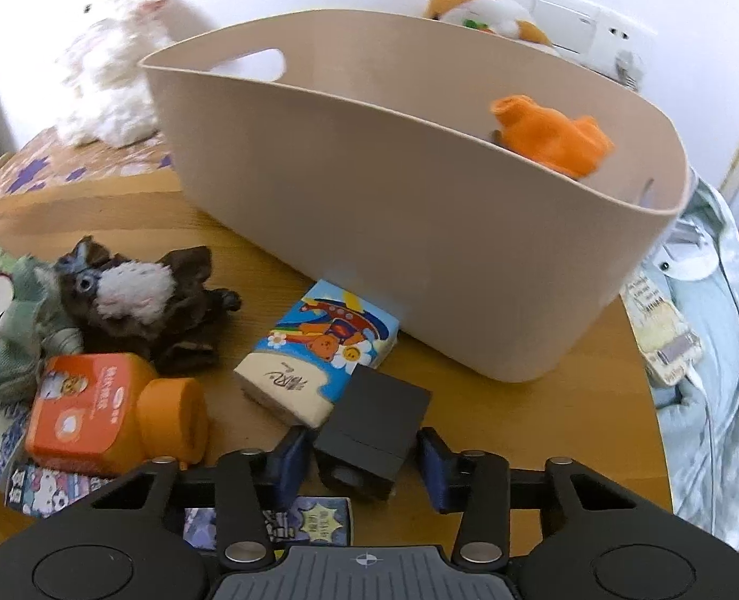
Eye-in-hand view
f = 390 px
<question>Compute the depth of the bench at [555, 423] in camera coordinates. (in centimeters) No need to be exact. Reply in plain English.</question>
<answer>From the lens, the bench at [555, 423] is about 18 cm away.</answer>
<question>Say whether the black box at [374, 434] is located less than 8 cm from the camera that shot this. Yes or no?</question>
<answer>no</answer>
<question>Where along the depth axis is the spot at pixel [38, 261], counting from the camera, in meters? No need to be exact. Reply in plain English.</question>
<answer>From where the picture was taken, the spot at pixel [38, 261] is about 0.15 m away.</answer>
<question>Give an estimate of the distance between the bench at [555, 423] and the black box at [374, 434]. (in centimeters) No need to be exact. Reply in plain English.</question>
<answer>From the bench at [555, 423] to the black box at [374, 434] it is 11 cm.</answer>
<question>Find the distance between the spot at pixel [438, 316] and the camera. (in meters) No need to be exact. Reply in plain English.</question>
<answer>The camera sees the spot at pixel [438, 316] at a depth of 0.17 m.</answer>
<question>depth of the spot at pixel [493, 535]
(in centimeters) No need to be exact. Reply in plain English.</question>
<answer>The estimated depth of the spot at pixel [493, 535] from the camera is 6 cm.</answer>
